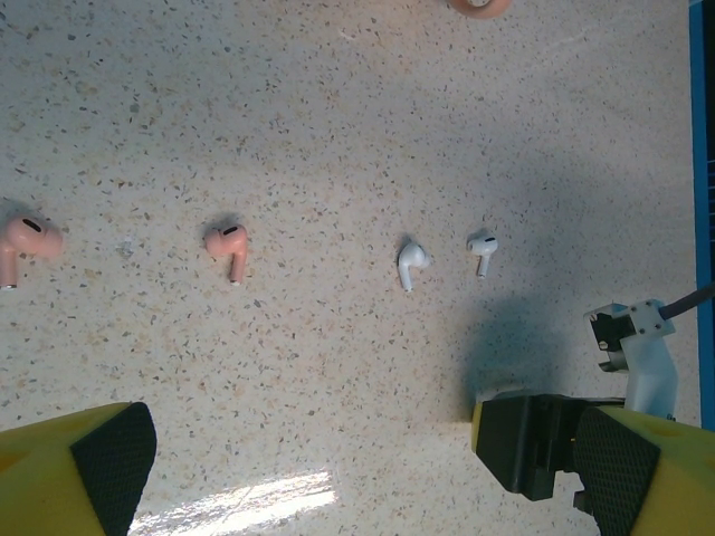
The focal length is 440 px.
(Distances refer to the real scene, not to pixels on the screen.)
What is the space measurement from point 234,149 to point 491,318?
230 millimetres

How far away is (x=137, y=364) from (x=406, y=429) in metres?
0.176

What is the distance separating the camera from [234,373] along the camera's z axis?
0.237 metres

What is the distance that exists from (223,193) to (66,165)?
0.240 ft

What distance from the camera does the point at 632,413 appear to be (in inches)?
3.35

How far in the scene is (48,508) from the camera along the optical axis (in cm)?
6.8

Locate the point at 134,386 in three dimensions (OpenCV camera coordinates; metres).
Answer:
(-0.109, 0.058, 0.211)

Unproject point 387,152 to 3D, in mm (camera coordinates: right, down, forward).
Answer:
(20, -79, 298)

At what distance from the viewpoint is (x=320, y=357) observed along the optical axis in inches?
10.43

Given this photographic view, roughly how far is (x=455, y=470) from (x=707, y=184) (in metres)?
0.562

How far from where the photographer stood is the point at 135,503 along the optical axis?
94mm

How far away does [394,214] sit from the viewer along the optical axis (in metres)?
0.299

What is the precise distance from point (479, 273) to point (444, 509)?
0.176 m

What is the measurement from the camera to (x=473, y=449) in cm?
30.3

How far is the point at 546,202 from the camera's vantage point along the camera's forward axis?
0.390m

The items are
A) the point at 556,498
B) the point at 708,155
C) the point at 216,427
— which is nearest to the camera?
the point at 216,427

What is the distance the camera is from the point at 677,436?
76 millimetres

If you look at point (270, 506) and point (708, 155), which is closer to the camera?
point (270, 506)

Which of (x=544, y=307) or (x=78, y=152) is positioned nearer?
(x=78, y=152)

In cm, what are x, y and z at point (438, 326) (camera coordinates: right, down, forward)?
(5.9, 4.3, 31.6)

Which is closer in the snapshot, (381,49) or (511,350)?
(381,49)

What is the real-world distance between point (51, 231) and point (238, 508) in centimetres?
16.9

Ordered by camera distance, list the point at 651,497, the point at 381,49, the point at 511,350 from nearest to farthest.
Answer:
the point at 651,497
the point at 381,49
the point at 511,350
